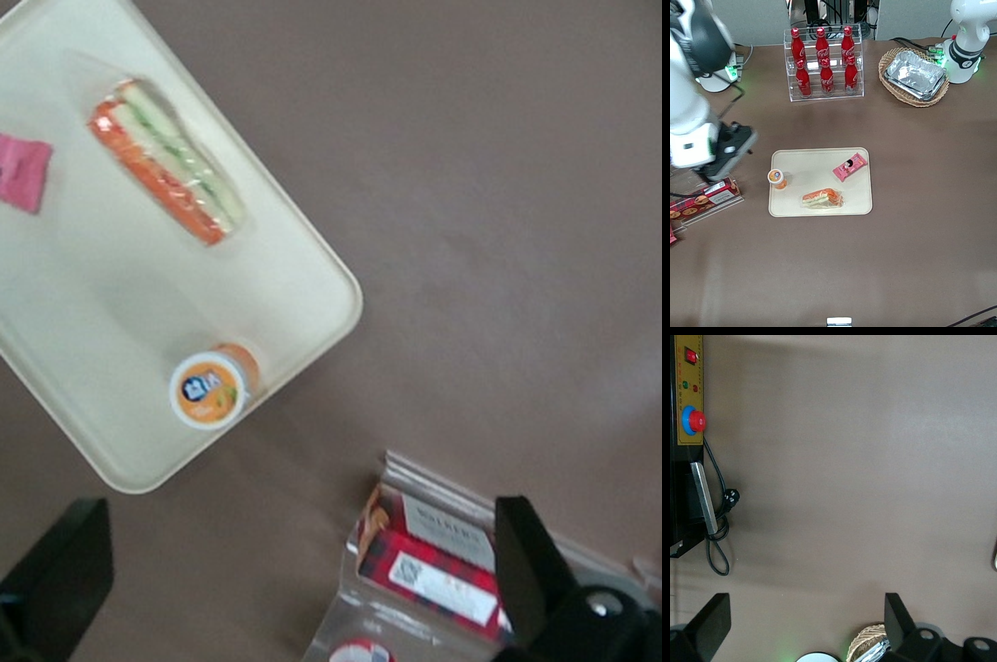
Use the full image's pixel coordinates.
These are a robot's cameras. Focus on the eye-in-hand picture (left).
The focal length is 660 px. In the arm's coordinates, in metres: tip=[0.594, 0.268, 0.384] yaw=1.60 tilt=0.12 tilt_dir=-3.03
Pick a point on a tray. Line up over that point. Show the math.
Tray: at (90, 320)
Where the gripper would land: (346, 340)
Error right in the picture ≈ -0.215 m
Error up in the picture ≈ 0.020 m
Picture right, in the arm's axes = (cos(yaw), sin(yaw)) = (cos(1.60), sin(1.60)) = (-0.029, 1.000)
Picture up, in the arm's axes = (-sin(yaw), cos(yaw)) = (-1.000, -0.029)
Move = error right × picture right + error up × picture up = -0.215 × (-0.029, 1.000) + 0.020 × (-1.000, -0.029) = (-0.014, -0.216) m
Goal = tip + move = (0.594, 0.268) + (-0.014, -0.216) = (0.580, 0.052) m
Length of the move = √((-0.014)² + (-0.216)²) = 0.216 m
Lined up to begin with (within 0.02 m)? 0.216 ≥ 0.02, so no
